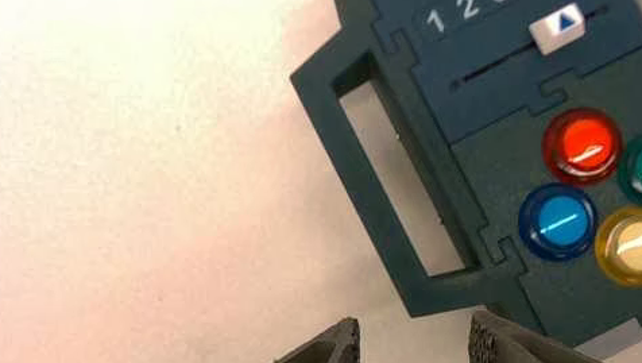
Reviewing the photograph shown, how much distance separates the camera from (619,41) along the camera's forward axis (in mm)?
246

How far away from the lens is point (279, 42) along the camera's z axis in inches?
14.11

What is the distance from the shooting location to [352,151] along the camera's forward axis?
0.842 feet

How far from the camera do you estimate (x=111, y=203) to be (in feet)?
1.183

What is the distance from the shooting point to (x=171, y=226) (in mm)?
353

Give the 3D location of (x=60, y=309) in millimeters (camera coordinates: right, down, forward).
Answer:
(-154, 77, 357)

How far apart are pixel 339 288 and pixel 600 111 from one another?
0.558ft

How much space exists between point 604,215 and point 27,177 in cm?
32.5

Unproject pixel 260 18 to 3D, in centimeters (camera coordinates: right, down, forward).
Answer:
(-3.4, -9.6, 36.2)

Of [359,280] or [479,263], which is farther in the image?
[359,280]

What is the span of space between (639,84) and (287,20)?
201mm

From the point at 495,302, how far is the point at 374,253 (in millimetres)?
101

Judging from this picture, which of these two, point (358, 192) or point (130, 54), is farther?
point (130, 54)

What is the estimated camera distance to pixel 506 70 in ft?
0.823

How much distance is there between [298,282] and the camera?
33.8cm

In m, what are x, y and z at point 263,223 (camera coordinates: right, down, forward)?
(-0.033, 0.025, 0.346)

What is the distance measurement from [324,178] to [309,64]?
0.095 meters

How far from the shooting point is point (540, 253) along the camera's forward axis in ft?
0.773

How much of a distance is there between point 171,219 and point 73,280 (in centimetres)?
7.0

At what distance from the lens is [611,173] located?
0.238 m

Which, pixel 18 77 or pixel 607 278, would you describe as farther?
pixel 18 77
